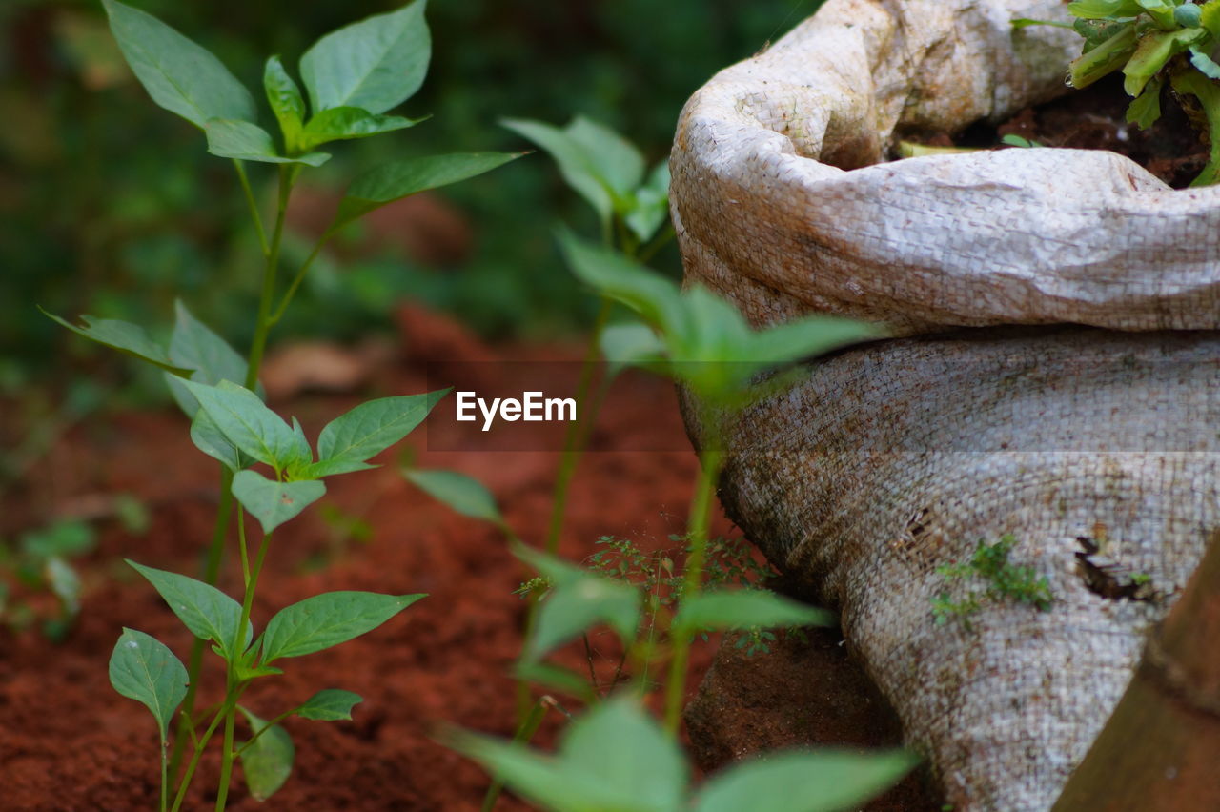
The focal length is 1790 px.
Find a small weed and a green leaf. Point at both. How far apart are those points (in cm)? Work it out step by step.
Small weed: pixel (996, 581), depth ~ 75.0 cm
Green leaf: pixel (413, 180), depth ~ 85.3 cm
Difference in the image plane ~ 31.4 cm
Depth difference = 85.3 - 75.0 = 10.3 cm
Straight-line distance = sqrt(difference in the image plane**2 + depth difference**2) = sqrt(31.4**2 + 10.3**2) = 33.0 cm
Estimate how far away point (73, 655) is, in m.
1.156
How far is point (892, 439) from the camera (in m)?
0.821
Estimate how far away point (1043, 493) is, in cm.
76.3
